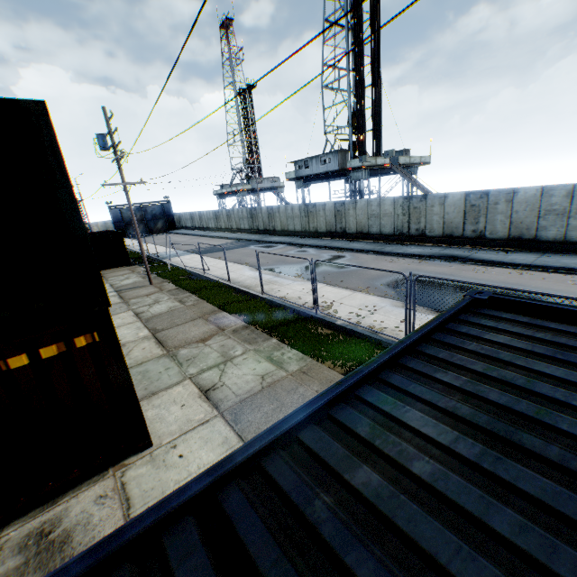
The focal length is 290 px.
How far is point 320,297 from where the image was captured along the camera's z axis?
12.7m

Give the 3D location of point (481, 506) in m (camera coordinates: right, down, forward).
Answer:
(0.94, 1.06, 1.41)

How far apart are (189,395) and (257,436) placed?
6.04 m

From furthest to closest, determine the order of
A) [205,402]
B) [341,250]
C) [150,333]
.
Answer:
1. [341,250]
2. [150,333]
3. [205,402]

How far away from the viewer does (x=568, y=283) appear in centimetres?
1166

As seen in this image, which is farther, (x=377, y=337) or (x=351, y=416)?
(x=377, y=337)

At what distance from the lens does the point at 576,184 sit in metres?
14.0

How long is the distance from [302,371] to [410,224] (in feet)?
57.4

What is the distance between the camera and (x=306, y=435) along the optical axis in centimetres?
194

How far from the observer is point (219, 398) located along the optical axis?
694 cm

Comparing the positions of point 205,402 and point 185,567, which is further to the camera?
point 205,402

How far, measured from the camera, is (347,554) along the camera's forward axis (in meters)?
1.28

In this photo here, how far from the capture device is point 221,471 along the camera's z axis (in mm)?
1623

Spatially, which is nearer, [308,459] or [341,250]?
[308,459]

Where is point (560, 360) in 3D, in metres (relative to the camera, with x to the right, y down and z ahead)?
(2.25, 0.59, 2.39)

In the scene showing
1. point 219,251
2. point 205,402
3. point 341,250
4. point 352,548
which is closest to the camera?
point 352,548

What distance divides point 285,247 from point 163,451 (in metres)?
22.6

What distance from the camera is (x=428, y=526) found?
135 cm

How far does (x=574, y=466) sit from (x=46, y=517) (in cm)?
677

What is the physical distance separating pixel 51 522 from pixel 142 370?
4.27 meters

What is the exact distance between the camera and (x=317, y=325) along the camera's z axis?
34.6ft

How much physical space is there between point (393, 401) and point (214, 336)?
875 centimetres

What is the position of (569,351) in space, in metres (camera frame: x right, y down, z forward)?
(2.45, 0.55, 2.51)
